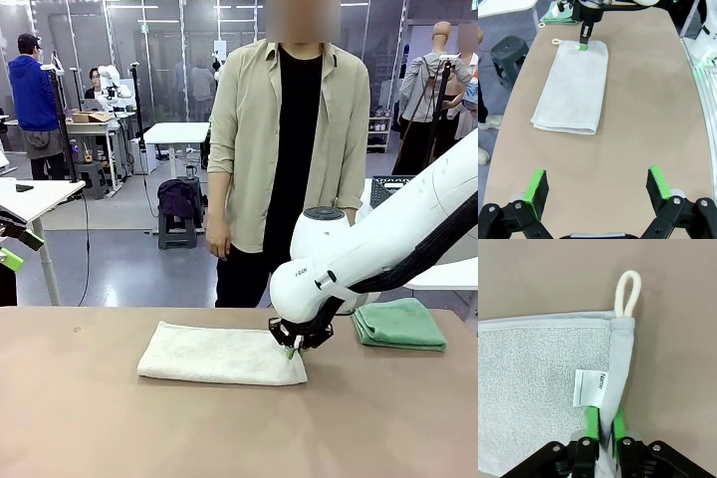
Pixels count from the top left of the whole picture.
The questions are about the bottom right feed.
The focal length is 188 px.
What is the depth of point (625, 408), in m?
0.159
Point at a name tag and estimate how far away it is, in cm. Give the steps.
Position in the image: (590, 388)
Edge pixels: (589, 406), (592, 370)
Apparent span = √((592 − 589)² + (406 − 370)²) = 36 px
Real span ≈ 3.0 cm
Depth = focal length × real span ÷ apparent span = 188 × 3.0 ÷ 36 = 15.7 cm
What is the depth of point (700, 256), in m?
0.125
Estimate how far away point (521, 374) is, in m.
0.151
